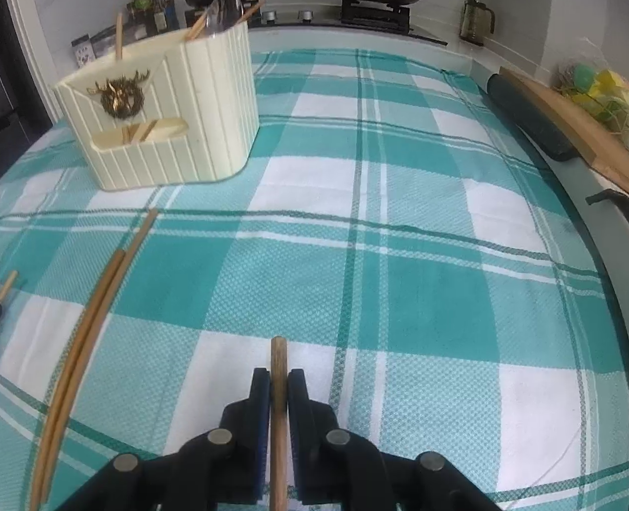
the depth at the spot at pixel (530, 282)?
Close to 187 mm.
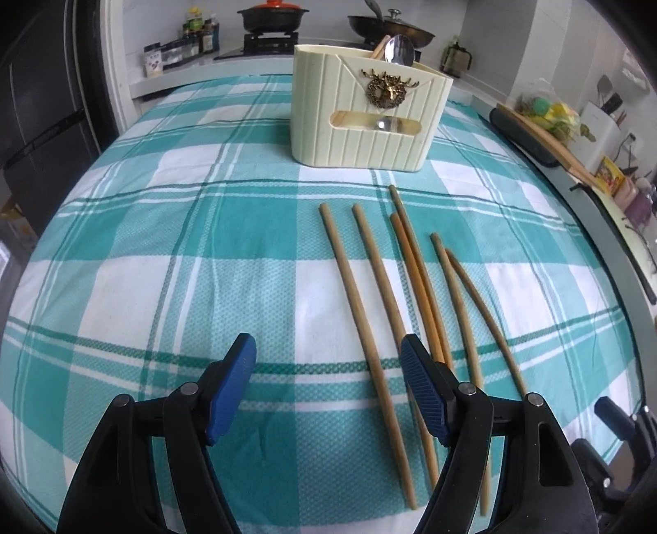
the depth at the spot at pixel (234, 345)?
Close to 104 mm.
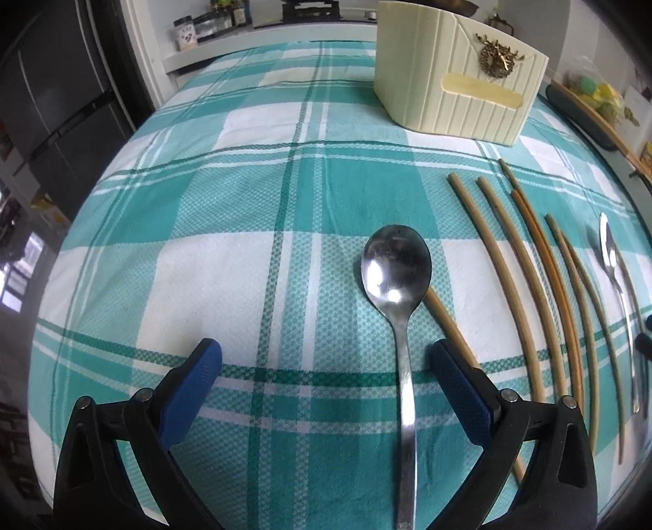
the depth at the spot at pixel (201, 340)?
Close to 103 mm.
